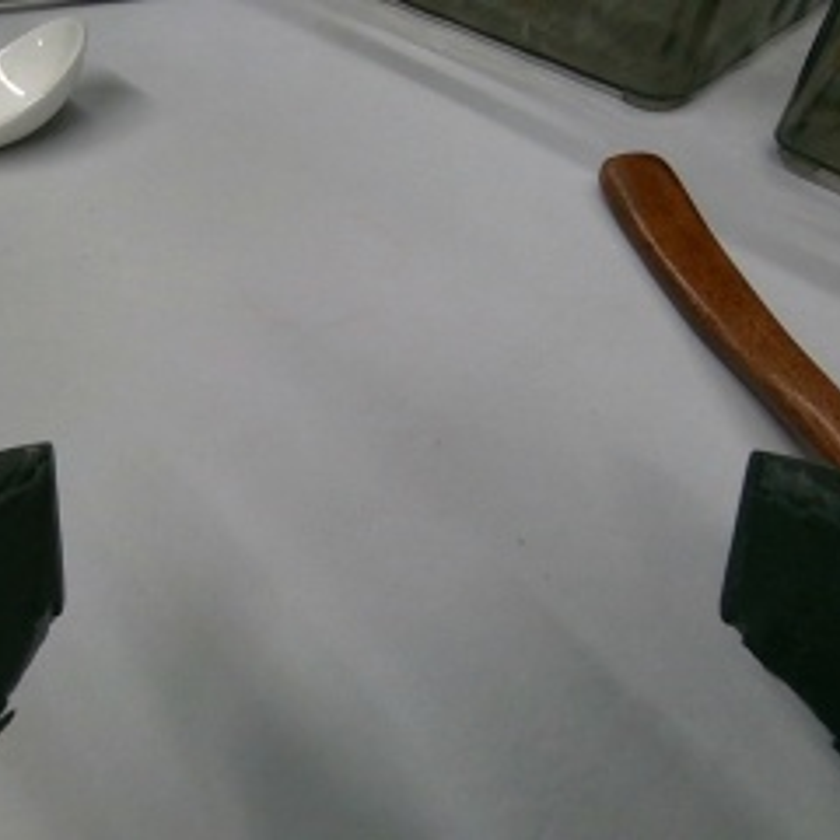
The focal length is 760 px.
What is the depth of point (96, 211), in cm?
20.1
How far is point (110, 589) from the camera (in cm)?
13.4
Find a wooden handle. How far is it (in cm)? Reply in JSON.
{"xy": [663, 222], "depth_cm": 16.7}
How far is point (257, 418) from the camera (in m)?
0.154
